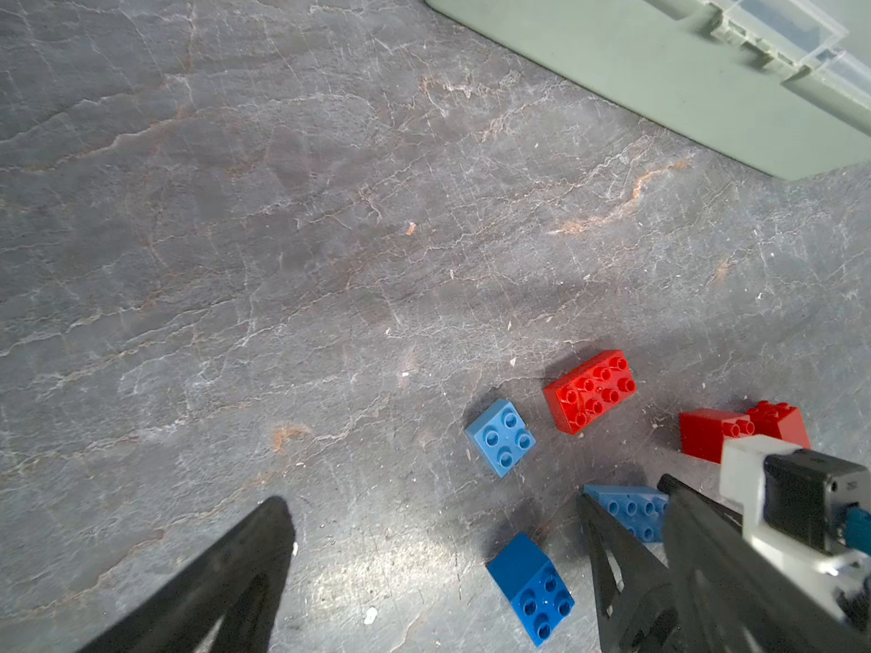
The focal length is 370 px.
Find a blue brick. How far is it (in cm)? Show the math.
Pixel: (523, 573)
Opposite edges: (509, 602), (557, 572)
Apparent size = sqrt((557 - 509)^2 + (602 - 572)^2) = 57 px
Physical size ≈ 3.2 cm
Distance = focal length * physical size / apparent size = 370 * 3.2 / 57 = 20.8 cm
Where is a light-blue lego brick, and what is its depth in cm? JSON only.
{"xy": [635, 505], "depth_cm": 26.3}
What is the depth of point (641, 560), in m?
0.213
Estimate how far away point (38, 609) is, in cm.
16.8
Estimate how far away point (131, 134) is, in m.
0.198
